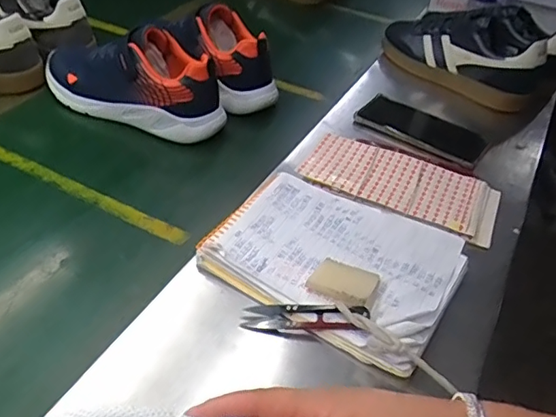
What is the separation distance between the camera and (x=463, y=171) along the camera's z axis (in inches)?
24.39

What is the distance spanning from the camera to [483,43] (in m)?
0.720

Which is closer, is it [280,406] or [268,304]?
[280,406]

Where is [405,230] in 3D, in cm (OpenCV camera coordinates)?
(12.3, 2.1, 52.4)

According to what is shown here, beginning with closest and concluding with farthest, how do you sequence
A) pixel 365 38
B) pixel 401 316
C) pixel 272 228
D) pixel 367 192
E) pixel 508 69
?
1. pixel 401 316
2. pixel 272 228
3. pixel 367 192
4. pixel 508 69
5. pixel 365 38

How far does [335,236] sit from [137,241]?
0.650ft

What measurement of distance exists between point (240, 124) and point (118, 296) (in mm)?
323

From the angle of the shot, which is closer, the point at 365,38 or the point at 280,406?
the point at 280,406

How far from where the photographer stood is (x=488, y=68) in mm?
724

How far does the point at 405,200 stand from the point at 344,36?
2.073ft

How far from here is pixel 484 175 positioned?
0.620 m

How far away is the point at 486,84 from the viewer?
734 mm

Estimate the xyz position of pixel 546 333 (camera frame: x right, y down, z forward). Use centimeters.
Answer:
(64.9, 30.3, 130.4)

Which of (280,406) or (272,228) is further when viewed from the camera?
(272,228)

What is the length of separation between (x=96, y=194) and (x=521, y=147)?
516 millimetres

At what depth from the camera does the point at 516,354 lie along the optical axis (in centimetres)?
130.8

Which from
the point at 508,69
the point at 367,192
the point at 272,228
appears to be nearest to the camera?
the point at 272,228

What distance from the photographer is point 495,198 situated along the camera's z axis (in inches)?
23.05

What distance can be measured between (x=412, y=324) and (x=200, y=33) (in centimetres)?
47.4

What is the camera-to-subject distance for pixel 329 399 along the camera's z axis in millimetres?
298

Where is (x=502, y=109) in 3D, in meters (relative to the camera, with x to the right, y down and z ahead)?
(0.311, -0.138, 0.748)

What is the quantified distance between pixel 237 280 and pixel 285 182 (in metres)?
0.139

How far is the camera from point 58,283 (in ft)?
1.607
